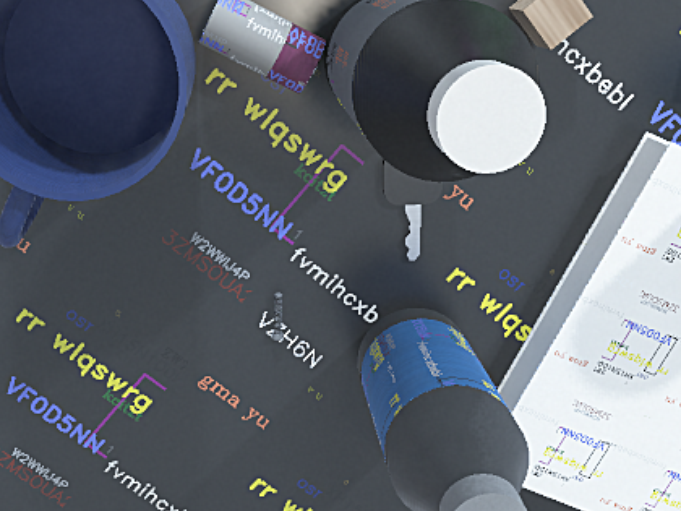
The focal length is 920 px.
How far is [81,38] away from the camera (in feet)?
1.334

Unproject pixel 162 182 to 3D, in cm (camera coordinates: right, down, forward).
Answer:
(-8.5, -3.5, 43.5)

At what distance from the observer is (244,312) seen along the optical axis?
1.506 feet

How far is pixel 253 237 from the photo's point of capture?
448 millimetres

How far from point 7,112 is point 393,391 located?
8.15 inches

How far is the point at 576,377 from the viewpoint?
459 mm

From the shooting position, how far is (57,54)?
0.407m

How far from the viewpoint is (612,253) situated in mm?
442

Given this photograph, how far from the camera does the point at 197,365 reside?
18.30 inches

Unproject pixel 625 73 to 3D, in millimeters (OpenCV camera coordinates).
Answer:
(129, -83, 444)

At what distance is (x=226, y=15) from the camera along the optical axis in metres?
0.391
